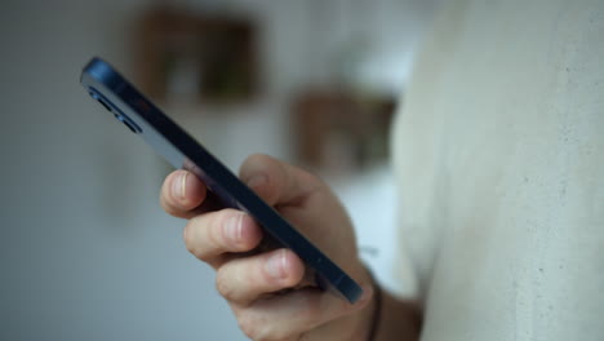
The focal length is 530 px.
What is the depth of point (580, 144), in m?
0.24
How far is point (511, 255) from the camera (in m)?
0.27
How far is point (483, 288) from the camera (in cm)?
28.0
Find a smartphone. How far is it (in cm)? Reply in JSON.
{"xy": [207, 169], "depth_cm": 21.3}
